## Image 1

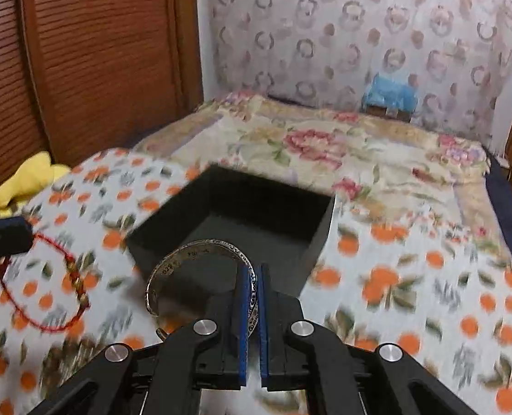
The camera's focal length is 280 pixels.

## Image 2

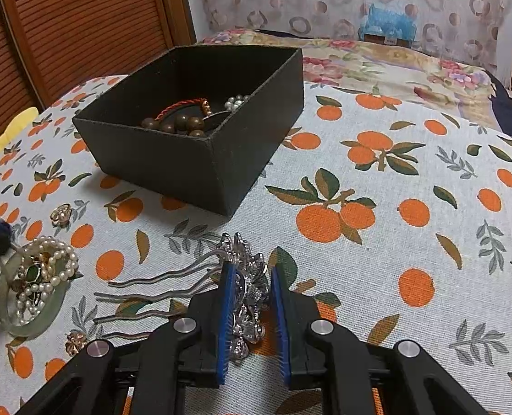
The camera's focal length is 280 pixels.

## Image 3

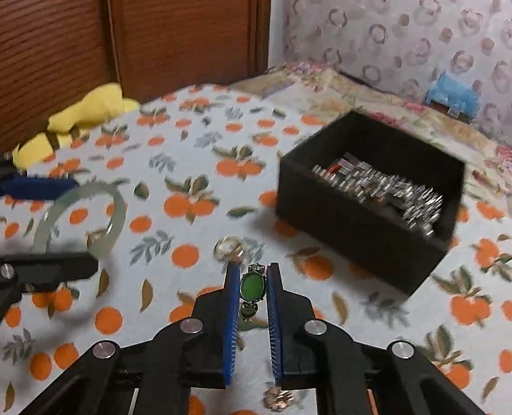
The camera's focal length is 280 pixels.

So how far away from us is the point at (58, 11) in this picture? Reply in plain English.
It's about 0.498 meters away.
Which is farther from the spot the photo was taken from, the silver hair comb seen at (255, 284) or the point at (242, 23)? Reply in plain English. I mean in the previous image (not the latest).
The farther one is the point at (242, 23).
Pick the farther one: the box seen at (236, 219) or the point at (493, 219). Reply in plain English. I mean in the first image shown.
Probably the point at (493, 219).
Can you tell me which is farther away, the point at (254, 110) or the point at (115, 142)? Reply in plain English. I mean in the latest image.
The point at (254, 110), it's more distant.
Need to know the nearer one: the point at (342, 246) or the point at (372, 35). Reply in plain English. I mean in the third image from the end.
Closer: the point at (342, 246)
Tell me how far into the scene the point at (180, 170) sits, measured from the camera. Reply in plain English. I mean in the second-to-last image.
The point at (180, 170) sits about 0.148 meters away.
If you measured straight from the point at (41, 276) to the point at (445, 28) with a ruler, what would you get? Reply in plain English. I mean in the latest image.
The distance is about 2.162 meters.
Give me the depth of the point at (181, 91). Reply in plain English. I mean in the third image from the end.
Its depth is about 1.300 meters.
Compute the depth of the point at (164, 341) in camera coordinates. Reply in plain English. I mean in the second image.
0.071 meters, roughly.
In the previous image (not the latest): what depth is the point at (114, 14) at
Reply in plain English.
About 0.828 meters from the camera.
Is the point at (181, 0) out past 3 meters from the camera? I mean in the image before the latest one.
No.
